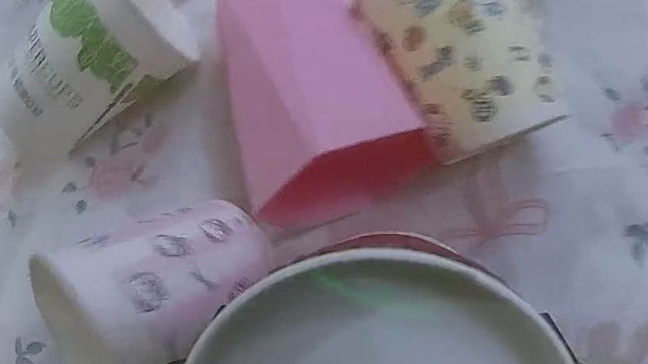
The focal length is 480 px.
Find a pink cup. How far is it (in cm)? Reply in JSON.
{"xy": [330, 133], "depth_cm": 13.7}
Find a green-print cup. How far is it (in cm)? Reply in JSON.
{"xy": [108, 38], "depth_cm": 14.9}
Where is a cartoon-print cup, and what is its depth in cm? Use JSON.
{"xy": [451, 6], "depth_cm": 14.6}
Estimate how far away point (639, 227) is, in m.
0.195
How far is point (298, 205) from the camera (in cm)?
16.1
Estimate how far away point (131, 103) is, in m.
0.185
